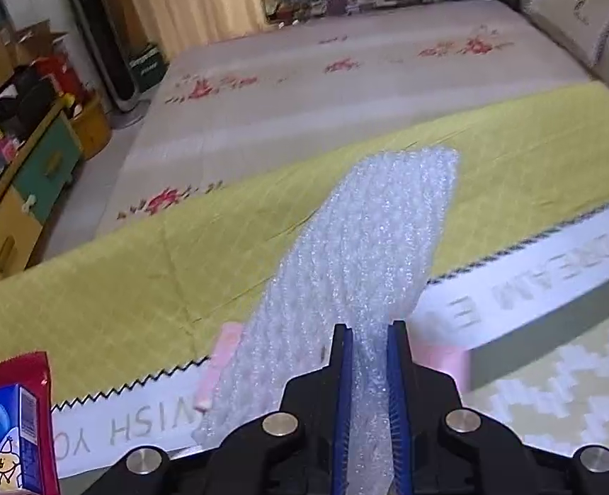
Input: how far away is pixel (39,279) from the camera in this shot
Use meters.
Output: 0.294 m
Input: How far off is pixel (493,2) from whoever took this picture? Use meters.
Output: 1.890 m
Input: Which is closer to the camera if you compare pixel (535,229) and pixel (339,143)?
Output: Pixel (535,229)
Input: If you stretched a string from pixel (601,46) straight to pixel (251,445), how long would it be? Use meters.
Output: 1.653 m
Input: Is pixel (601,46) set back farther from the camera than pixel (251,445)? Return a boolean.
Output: True
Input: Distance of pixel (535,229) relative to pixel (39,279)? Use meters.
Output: 0.362 m
